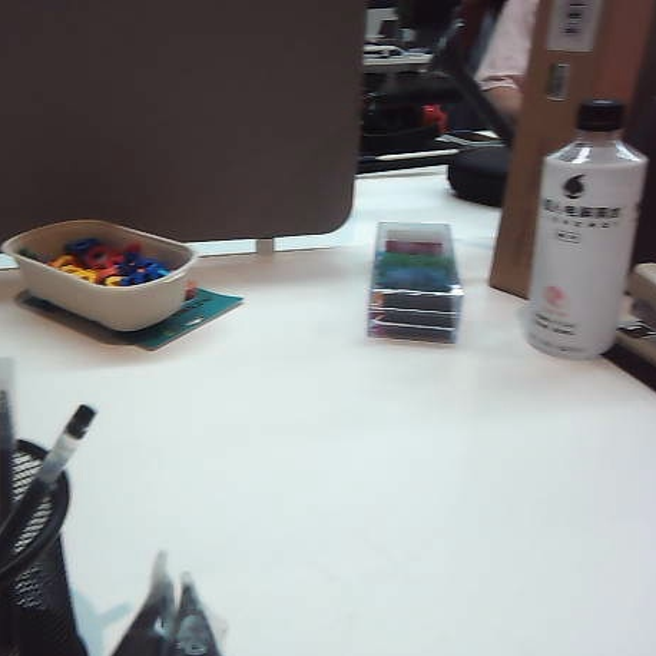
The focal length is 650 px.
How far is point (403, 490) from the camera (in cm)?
37.8
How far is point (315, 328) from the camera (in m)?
0.57
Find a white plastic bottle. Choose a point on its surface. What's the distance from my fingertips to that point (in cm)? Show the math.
Where the fingertips would meet: at (173, 595), depth ~ 9.6 cm
White plastic bottle: at (582, 237), depth ~ 47.2 cm
Ahead = object depth - fingertip depth = 47.2 - 9.6 = 37.6 cm
Right of the fingertips ~ 25.9 cm
Down from the fingertips ~ -11.3 cm
Straight-line distance = sqrt(ahead**2 + right**2 + down**2) = sqrt(37.6**2 + 25.9**2 + (-11.3)**2) = 47.0 cm
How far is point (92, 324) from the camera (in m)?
0.59
